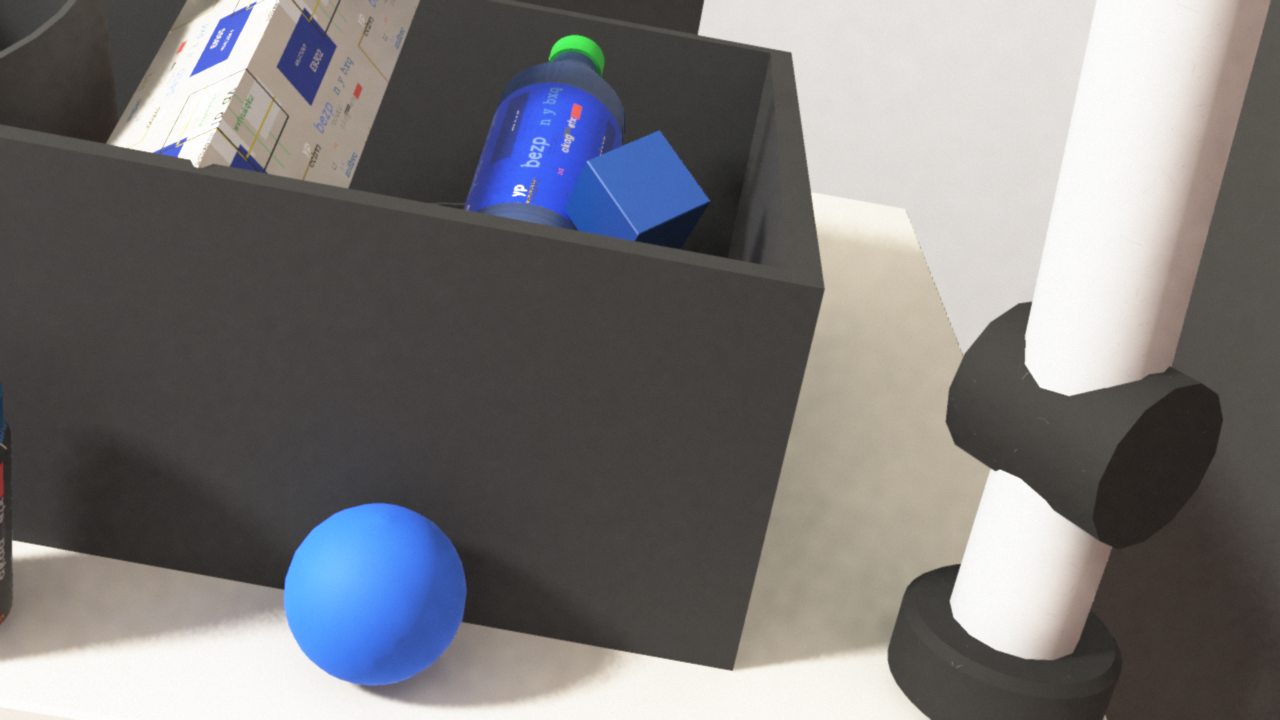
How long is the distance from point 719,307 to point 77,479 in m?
0.264

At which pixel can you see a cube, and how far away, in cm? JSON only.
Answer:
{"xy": [638, 195], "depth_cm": 62.3}

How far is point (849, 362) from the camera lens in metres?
0.902

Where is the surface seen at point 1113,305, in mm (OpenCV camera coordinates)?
(165, -19, 507)

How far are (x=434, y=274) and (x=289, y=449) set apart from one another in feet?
0.315

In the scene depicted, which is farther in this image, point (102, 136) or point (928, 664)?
point (102, 136)

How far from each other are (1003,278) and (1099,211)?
2751 millimetres

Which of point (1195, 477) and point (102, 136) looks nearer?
point (1195, 477)

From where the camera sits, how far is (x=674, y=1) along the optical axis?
3.647 ft

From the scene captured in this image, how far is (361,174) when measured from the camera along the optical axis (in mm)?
922

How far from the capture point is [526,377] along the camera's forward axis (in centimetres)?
54.3

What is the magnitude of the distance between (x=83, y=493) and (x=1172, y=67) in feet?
1.421

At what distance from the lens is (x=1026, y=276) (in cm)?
313.8

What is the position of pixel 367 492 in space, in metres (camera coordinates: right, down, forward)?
(-0.107, 0.052, 0.568)

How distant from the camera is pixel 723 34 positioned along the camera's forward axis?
11.212ft

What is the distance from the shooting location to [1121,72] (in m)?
0.475

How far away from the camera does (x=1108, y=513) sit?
52.5 centimetres

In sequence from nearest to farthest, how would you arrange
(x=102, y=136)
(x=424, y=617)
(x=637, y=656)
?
(x=424, y=617) < (x=637, y=656) < (x=102, y=136)
